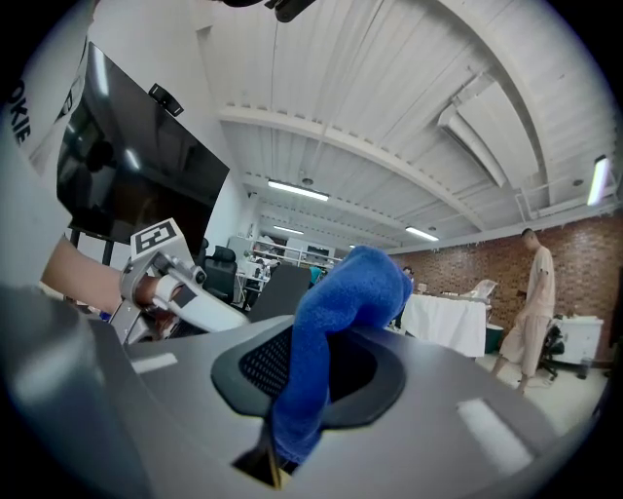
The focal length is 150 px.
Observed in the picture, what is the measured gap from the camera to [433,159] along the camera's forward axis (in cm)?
161.2

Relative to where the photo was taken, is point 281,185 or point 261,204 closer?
point 281,185

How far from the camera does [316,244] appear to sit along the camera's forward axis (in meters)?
4.725

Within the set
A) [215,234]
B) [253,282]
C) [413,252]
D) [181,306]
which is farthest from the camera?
[413,252]

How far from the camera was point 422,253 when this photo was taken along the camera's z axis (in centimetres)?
423.3

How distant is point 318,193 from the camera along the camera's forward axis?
2603mm

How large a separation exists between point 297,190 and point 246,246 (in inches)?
64.89

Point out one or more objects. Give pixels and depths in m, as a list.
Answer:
- cloth [317, 317]: 0.073 m

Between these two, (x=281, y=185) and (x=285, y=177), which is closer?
(x=281, y=185)

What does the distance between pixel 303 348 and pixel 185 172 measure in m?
1.077

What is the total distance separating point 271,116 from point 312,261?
12.532 feet

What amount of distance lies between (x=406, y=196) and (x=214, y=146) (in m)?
3.512

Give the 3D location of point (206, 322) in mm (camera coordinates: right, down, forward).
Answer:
(-89, 64, 99)

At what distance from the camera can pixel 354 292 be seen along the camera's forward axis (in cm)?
7.7

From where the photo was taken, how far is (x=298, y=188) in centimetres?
253.4

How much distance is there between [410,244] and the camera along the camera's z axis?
4.576 meters

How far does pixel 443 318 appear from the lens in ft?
1.600

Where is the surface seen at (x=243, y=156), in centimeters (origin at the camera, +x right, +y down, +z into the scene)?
(-135.2, -172.3, 244.7)
